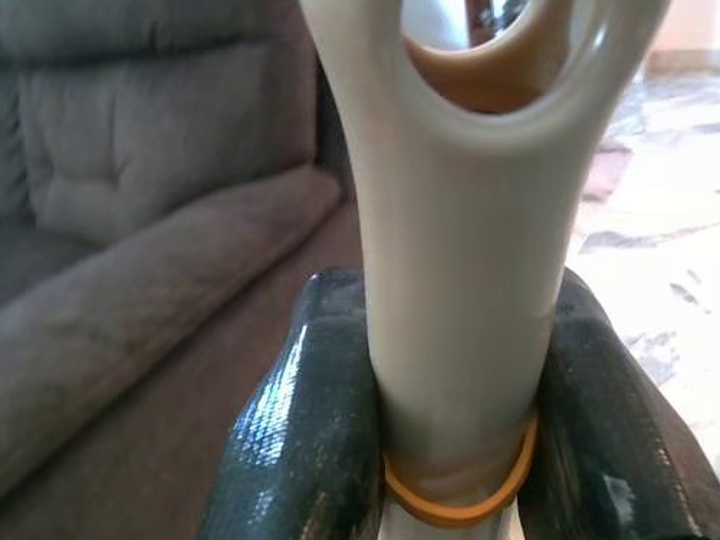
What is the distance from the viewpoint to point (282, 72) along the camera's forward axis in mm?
821

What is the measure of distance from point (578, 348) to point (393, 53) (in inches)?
1.63

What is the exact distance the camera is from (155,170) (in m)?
0.896

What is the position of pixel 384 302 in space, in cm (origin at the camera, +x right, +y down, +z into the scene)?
(0.3, 0.3, 6.1)

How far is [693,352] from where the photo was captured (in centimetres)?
110.7

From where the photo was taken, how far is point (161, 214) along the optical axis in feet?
2.986

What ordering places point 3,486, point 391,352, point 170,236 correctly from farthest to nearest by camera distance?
point 170,236 > point 3,486 > point 391,352

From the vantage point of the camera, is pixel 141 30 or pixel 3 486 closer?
pixel 3 486

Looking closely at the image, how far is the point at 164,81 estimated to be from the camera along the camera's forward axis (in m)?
0.862

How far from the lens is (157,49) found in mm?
861

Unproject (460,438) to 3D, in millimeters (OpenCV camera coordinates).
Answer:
(11, 19, 65)

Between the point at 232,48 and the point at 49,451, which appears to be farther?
the point at 232,48

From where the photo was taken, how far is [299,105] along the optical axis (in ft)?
2.787

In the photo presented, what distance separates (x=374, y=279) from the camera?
0.062 meters

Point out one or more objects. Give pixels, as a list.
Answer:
- cream dustpan handle (489, 201)
